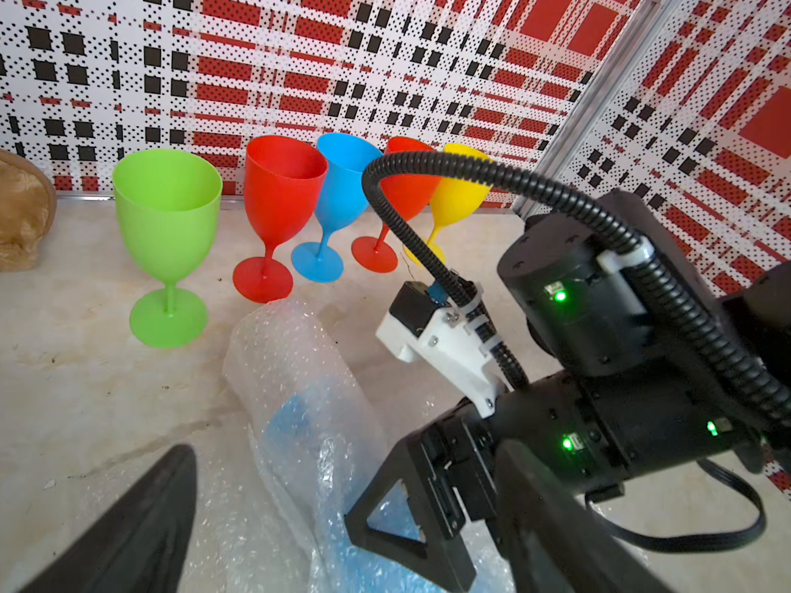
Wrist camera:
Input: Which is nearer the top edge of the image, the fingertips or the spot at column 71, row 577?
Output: the fingertips
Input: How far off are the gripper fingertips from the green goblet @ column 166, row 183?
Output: roughly 31.6 cm
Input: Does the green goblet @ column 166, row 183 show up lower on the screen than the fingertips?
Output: no
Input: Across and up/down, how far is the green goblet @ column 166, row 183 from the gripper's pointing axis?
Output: left: 15.9 cm, down: 2.5 cm
